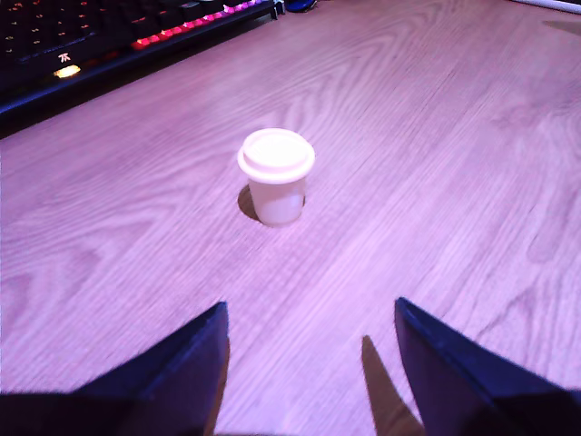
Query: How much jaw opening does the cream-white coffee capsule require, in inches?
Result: 1.2 inches
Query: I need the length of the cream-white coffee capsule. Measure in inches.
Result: 1.9 inches
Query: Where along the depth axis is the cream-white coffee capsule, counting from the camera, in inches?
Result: 7.3 inches
